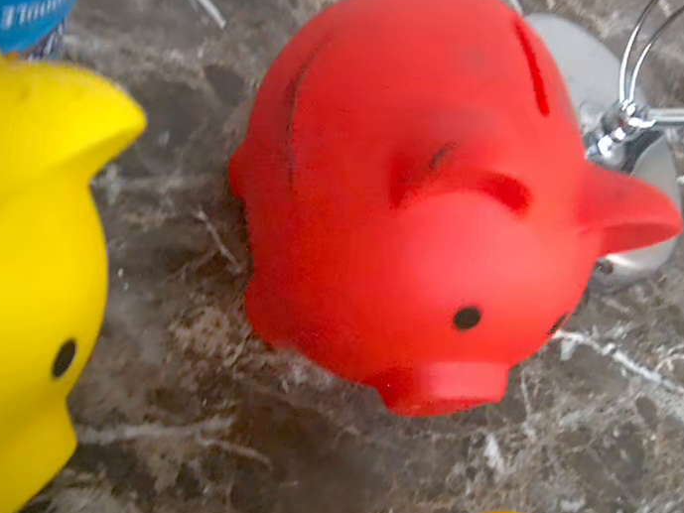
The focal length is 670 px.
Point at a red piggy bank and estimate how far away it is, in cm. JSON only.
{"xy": [432, 211], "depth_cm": 15.7}
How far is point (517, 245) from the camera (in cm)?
16.1
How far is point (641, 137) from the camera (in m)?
0.368
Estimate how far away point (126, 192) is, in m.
0.214
